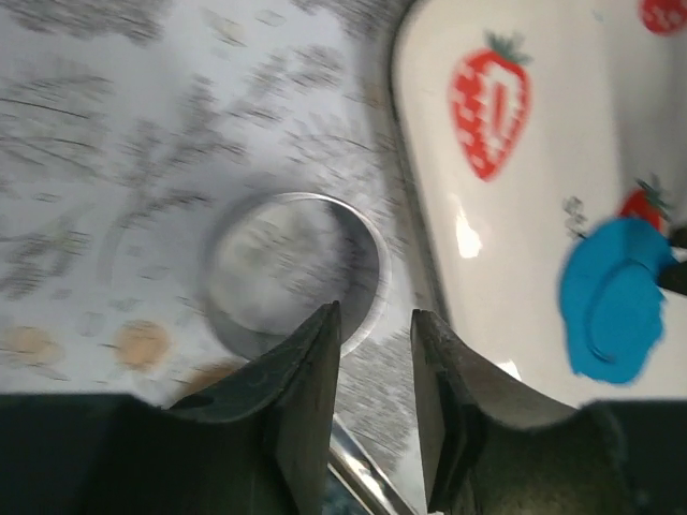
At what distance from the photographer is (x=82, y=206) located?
17.8 centimetres

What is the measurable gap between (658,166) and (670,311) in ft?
0.351

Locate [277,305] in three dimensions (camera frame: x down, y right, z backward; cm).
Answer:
(2.2, -2.9, -21.1)

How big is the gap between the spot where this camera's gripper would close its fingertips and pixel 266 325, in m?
0.077

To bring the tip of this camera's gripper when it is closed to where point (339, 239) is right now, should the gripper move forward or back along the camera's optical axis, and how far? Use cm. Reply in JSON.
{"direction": "forward", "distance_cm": 6.5}

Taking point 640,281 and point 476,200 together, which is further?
point 640,281

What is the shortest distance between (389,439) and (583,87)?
0.710ft

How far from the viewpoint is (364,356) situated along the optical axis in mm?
232

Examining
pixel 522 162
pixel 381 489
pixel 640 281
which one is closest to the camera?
pixel 522 162

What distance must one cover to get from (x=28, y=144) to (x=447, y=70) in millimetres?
168

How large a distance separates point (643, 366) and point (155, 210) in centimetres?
32.1

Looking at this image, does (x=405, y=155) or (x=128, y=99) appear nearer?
(x=128, y=99)

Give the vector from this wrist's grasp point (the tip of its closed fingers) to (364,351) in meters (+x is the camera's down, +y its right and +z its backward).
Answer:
(0.027, 0.000, -0.083)

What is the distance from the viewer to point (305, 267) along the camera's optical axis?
211 millimetres

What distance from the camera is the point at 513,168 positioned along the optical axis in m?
0.233

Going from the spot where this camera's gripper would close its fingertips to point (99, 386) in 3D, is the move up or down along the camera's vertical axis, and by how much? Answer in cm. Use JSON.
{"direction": "down", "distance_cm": 3.2}

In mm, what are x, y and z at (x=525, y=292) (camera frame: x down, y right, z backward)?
(20, 104, -254)

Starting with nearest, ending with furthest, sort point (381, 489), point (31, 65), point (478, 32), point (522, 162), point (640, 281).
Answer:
point (31, 65)
point (478, 32)
point (522, 162)
point (381, 489)
point (640, 281)

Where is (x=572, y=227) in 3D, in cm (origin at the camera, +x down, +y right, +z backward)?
(-1.7, 13.2, -25.5)

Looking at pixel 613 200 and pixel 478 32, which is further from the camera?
pixel 613 200

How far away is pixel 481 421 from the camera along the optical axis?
5.9cm

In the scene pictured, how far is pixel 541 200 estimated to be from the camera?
0.797ft

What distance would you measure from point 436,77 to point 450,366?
0.518 feet

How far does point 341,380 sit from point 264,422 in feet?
0.568

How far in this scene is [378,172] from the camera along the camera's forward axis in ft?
0.695

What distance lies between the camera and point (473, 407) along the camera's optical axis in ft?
0.228

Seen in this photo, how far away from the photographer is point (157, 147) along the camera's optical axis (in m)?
0.181
